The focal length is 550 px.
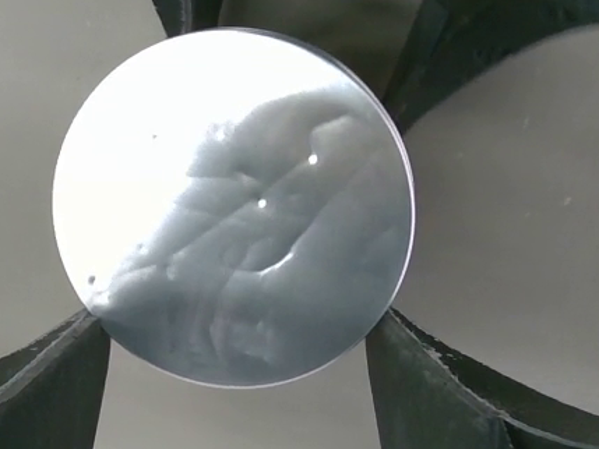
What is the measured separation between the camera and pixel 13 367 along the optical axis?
0.304ft

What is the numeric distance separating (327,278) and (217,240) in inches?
1.03

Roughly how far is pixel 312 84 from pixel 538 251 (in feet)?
0.487

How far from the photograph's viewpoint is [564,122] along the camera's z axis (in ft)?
0.704

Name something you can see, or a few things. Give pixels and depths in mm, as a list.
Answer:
- lid (235,202): 121 mm

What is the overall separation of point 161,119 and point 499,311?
169mm

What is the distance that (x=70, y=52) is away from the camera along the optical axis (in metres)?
0.211

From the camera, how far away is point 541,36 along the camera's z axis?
0.122m

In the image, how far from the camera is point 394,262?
123mm

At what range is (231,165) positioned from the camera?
0.390 feet

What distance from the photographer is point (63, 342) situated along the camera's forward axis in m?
0.112

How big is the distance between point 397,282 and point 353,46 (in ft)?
0.385

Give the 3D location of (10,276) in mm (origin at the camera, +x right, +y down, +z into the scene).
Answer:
(-128, 23, 231)

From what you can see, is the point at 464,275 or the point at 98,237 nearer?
the point at 98,237

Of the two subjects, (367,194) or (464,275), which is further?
(464,275)

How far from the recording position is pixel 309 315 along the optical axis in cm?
12.5

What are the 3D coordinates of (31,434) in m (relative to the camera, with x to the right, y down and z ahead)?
(-0.048, 0.038, 0.093)

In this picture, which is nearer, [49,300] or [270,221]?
[270,221]
